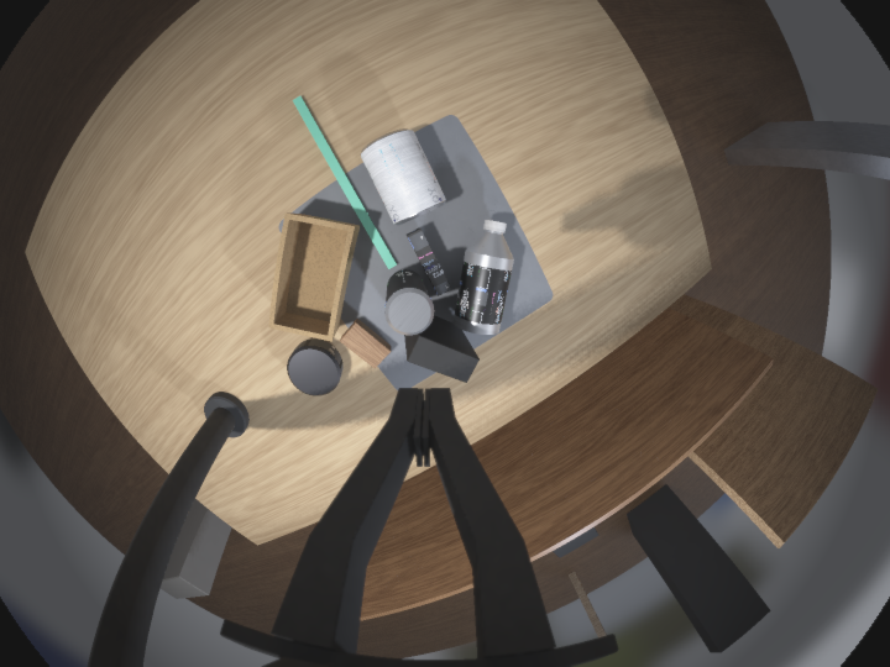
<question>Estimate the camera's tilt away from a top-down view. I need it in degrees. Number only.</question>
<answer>22</answer>
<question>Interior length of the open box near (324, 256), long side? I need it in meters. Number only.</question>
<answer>0.139</answer>
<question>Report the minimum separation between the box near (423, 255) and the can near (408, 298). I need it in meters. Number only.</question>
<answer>0.009</answer>
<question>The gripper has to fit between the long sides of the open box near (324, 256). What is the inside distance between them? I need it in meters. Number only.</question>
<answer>0.078</answer>
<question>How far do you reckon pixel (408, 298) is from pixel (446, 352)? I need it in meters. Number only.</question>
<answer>0.081</answer>
